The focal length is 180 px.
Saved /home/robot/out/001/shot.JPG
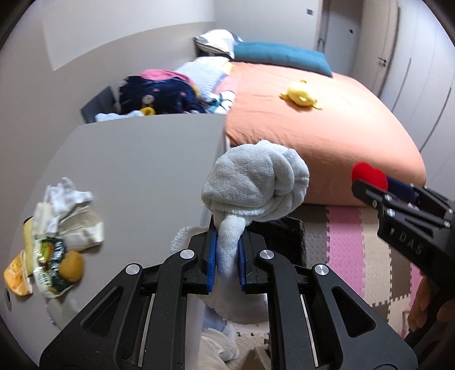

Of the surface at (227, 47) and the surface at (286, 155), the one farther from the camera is the surface at (227, 47).
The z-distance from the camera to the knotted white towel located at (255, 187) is 10.0 cm.
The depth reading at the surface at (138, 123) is 35.1 cm.
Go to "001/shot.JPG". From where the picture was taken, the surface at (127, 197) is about 23.1 cm away.
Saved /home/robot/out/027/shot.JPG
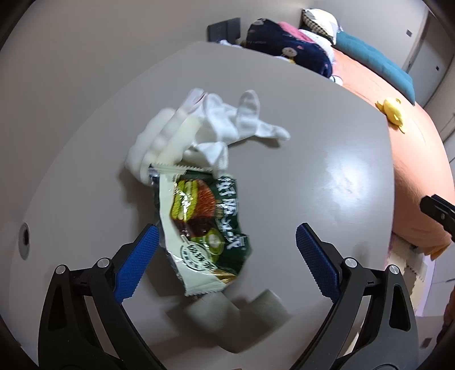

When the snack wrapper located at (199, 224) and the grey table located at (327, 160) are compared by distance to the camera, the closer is the snack wrapper.
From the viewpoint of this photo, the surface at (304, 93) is 24.8 cm away.
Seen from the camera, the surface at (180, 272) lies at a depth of 10.1 cm.
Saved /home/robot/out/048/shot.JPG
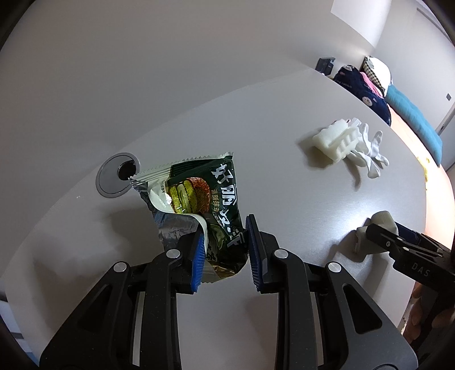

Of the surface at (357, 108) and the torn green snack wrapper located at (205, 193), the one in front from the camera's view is the torn green snack wrapper located at (205, 193).
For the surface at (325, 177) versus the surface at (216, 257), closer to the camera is the surface at (216, 257).
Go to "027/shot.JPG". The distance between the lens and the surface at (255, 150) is 19.2 cm.
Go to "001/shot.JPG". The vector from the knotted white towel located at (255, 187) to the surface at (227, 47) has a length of 180.1 cm.
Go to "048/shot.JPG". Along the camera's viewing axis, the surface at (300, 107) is 29.2 cm out.
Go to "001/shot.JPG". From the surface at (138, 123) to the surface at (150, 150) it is 12.2 cm.
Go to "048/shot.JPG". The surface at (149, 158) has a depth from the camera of 20.3 cm.
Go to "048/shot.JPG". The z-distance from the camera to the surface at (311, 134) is 25.3 cm.
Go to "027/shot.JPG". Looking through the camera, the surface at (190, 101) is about 17.2 cm away.
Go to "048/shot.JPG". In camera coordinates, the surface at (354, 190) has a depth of 20.7 cm.
